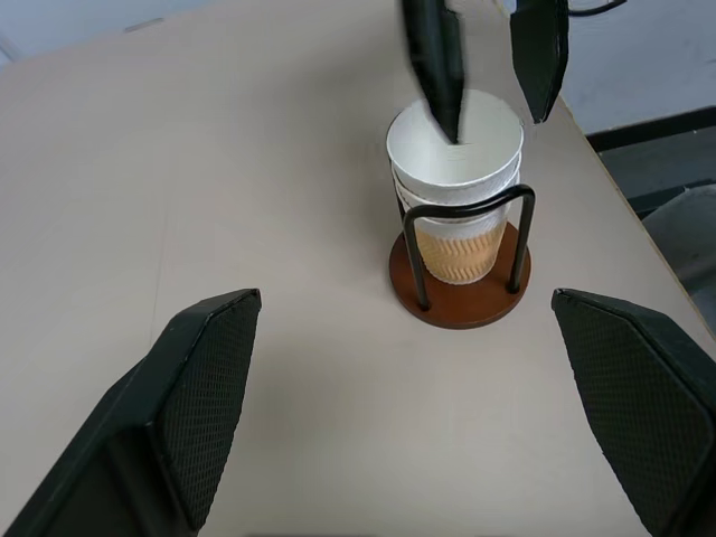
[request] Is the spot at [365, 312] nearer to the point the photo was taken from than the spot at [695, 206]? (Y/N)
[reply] Y
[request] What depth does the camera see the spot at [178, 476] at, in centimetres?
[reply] 6.3
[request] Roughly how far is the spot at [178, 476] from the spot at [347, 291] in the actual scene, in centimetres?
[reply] 27.1
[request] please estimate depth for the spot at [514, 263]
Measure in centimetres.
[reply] 27.8
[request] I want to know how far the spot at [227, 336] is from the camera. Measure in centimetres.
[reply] 8.1
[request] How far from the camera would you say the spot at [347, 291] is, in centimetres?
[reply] 33.3
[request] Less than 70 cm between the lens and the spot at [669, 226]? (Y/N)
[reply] Y
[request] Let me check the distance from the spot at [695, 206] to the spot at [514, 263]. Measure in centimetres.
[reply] 32.9
